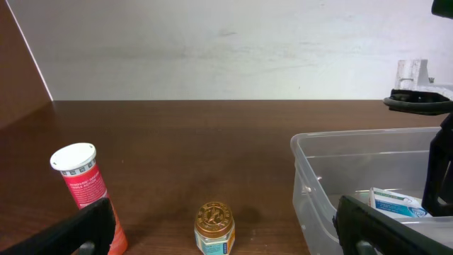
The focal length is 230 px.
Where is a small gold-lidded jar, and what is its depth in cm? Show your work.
Location: (214, 222)
Edge pixels: (195, 228), (234, 228)
Apparent size = 234 − 195 = 39 px
Actual size ≈ 4.2 cm
Distance from the camera = focal length × actual size ÷ apparent size = 230 × 4.2 ÷ 39 = 24.8 cm
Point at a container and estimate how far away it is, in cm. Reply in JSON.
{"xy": [350, 161], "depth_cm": 31.5}
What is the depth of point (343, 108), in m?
0.58
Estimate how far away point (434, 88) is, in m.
0.21
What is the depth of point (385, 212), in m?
0.27
